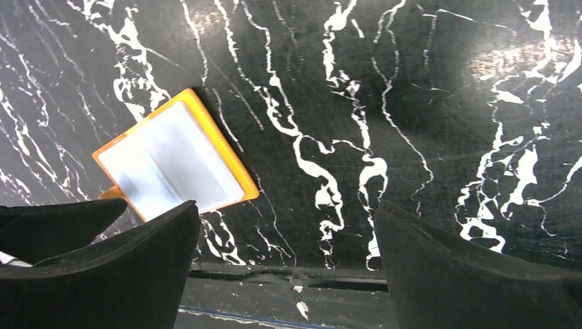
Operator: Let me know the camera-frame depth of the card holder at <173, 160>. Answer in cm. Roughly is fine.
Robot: 27 centimeters
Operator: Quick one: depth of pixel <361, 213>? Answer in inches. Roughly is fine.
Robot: 9 inches
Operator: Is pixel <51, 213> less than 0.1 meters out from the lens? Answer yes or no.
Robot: no
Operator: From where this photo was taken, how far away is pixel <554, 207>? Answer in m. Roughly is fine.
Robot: 0.18 meters
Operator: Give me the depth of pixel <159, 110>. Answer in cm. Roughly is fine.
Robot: 25 centimeters
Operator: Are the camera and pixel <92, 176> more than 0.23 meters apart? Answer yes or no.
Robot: yes
